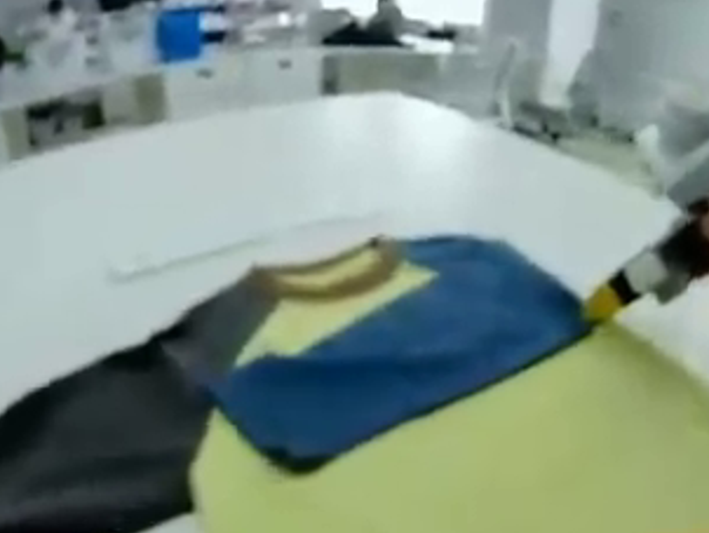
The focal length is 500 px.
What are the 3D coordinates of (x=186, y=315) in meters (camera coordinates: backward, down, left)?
(-0.363, 0.035, 0.127)

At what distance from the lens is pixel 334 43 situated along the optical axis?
262.0 cm

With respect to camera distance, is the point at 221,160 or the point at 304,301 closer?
the point at 304,301

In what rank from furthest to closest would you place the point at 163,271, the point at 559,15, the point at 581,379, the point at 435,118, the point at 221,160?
the point at 559,15, the point at 435,118, the point at 221,160, the point at 163,271, the point at 581,379

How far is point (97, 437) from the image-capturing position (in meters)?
0.250

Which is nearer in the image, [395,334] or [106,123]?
[395,334]

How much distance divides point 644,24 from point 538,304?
192.37 inches

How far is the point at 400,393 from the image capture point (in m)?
0.294

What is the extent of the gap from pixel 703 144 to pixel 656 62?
4772 mm

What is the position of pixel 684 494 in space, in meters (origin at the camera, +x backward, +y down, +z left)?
(-0.222, 0.126, -0.194)

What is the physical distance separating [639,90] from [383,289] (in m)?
4.857

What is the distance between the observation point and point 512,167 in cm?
71.4

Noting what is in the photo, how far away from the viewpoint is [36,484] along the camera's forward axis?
0.686 ft

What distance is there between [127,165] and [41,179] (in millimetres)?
157

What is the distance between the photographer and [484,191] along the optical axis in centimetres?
61.8

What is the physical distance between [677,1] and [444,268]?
4.864 metres

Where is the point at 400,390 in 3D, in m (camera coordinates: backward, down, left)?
(-0.296, 0.075, -0.028)

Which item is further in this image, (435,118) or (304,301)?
(435,118)

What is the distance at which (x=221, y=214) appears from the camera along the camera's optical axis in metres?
0.528

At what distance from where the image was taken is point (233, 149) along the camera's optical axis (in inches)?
29.46

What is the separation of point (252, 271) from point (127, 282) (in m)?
0.113

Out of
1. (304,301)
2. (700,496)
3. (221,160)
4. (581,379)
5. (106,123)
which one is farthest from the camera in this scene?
(106,123)

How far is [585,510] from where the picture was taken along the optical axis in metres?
0.220
